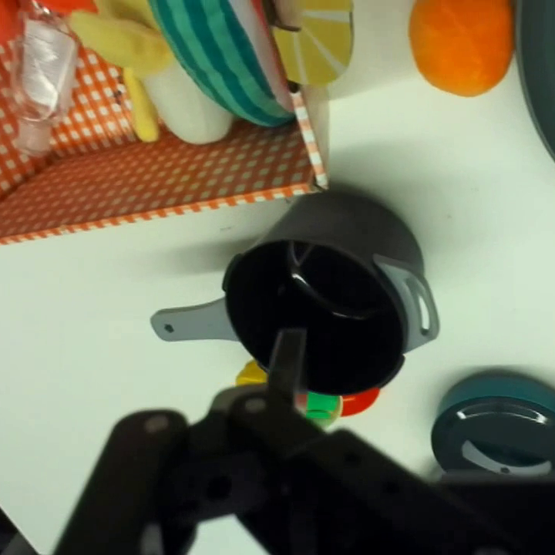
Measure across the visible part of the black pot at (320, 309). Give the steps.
Actual size: about 11.4 cm
Opposite edges: (254, 245), (368, 388)
Size in the image = sqrt((368 - 254)^2 + (388 - 245)^2) = 183 px
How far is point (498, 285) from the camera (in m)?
0.39
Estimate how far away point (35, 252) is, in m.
0.48
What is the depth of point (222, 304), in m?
0.36
